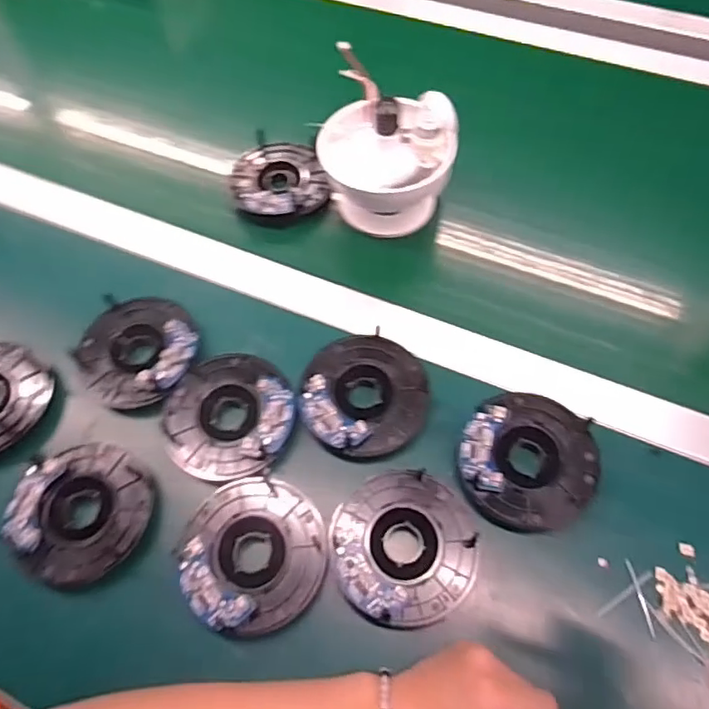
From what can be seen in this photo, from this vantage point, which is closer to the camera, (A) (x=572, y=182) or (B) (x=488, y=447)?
(B) (x=488, y=447)

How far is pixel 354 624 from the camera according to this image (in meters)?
0.418

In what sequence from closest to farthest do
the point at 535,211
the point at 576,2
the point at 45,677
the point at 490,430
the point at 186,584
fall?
the point at 186,584 < the point at 490,430 < the point at 45,677 < the point at 576,2 < the point at 535,211

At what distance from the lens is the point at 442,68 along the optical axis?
0.902m

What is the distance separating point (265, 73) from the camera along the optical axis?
92.6 centimetres

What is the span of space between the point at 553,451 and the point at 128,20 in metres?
0.876

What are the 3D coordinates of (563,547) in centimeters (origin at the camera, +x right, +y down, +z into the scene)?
(14.9, 13.8, 40.7)

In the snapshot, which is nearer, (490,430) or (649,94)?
(490,430)

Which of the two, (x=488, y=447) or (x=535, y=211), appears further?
(x=535, y=211)

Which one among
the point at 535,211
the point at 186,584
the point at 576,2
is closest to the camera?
the point at 186,584

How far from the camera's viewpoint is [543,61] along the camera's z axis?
872mm

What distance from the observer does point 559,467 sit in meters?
0.423

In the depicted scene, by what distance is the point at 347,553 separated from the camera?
1.285ft

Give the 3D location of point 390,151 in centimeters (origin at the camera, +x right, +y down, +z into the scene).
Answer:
(3.2, -17.9, 50.2)

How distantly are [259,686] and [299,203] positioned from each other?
15.95 inches

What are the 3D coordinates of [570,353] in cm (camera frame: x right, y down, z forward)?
(30.8, -0.2, 80.8)

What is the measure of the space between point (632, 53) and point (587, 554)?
743mm

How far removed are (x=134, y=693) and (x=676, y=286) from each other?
93.8 cm

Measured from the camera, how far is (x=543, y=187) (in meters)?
0.966

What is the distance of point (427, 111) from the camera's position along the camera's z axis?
50.1cm

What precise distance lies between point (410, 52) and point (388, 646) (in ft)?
2.753

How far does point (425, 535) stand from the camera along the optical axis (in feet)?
1.327

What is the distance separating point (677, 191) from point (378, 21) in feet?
1.739
